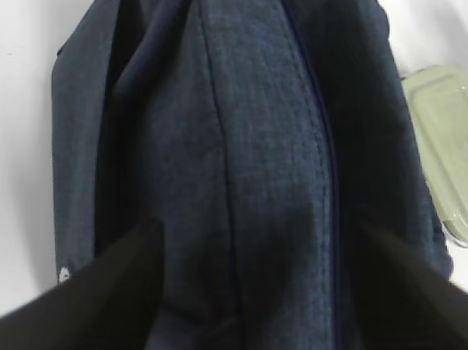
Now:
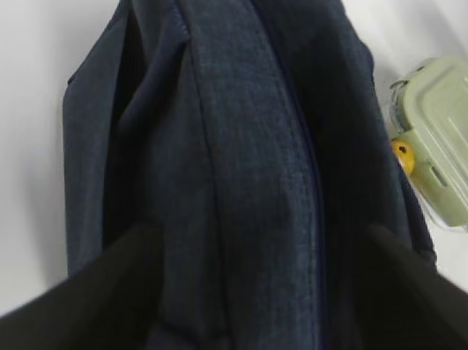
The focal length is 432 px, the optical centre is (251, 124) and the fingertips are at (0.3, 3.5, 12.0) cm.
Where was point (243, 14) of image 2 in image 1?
out of view
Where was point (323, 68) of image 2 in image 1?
[339, 31]
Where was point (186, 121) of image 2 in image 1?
[192, 80]
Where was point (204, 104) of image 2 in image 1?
[213, 59]
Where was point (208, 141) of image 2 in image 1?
[217, 99]
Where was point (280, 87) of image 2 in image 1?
[293, 50]
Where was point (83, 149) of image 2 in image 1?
[74, 121]
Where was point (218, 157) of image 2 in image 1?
[228, 118]
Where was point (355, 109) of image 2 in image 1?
[373, 75]
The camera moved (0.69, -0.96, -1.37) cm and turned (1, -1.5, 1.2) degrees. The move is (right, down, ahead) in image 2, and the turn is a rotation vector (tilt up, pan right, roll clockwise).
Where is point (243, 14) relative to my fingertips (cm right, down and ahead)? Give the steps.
Same point in image 1: out of view, so can't triangulate
Depth by eye ≈ 17.3 cm
Right of the camera = (x - centre x) * depth / focal length = (243 - 251) * 17.3 / 432 = -0.3 cm
Down from the camera = (y - centre y) * depth / focal length = (14 - 124) * 17.3 / 432 = -4.4 cm
From the fingertips = (right, down, depth) - fingertips = (-0.3, -4.4, 17.3) - (0.3, 3.5, 12.0) = (-0.6, -7.9, 5.3) cm
If I closed now, would that point be between the fingertips? no
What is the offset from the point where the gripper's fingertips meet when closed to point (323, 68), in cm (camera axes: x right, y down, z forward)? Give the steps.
Same point in image 1: (339, 31)
Lens distortion: small
Corrected for the turn = (339, 31) rotated by (-1, 1.5, -1.2) degrees = (349, 36)
Parallax in y = 36 - 68 = -32 px
Pixels from centre = 36 - 124 = -88 px
Depth = (focal length * move down - pixels from centre * move ahead) / parallax = (432 * (-0.96) - (-88) * (-1.37)) / (-32) = (-414.72 - 120.56) / (-32) = -535.28 / (-32) = 16.7 cm
Right of the camera = (x - centre x) * depth / focal length = (323 - 251) * 16.7 / 432 = 2.8 cm
Down from the camera = (y - centre y) * depth / focal length = (68 - 124) * 16.7 / 432 = -2.2 cm
From the fingertips = (right, down, depth) - fingertips = (2.8, -2.2, 16.7) - (0.3, 3.5, 12.0) = (2.5, -5.7, 4.7) cm
If I closed now, would that point be between the fingertips? no
